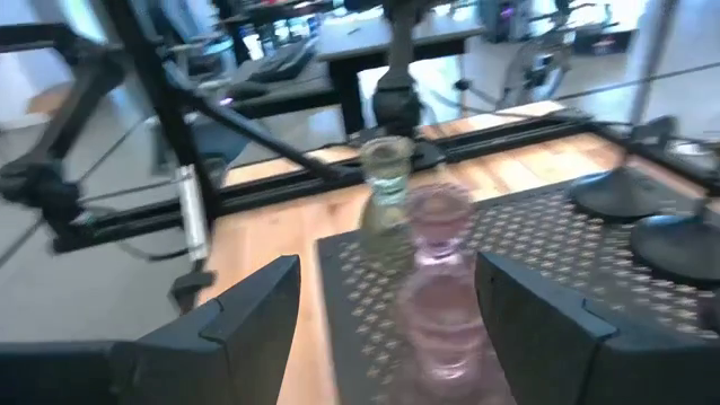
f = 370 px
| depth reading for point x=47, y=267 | 2011 mm. |
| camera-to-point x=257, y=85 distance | 1053 mm. |
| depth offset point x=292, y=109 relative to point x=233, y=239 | 442 mm. |
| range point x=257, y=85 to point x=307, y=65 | 218 mm. |
